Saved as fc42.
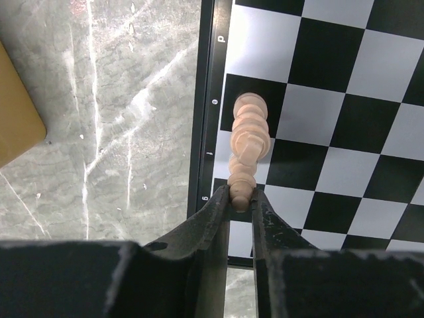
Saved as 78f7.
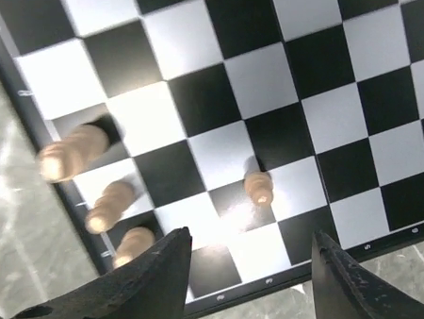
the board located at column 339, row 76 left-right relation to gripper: Right.
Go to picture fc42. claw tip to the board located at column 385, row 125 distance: 8.8 cm.
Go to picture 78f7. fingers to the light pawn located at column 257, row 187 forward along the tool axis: 5.5 cm.
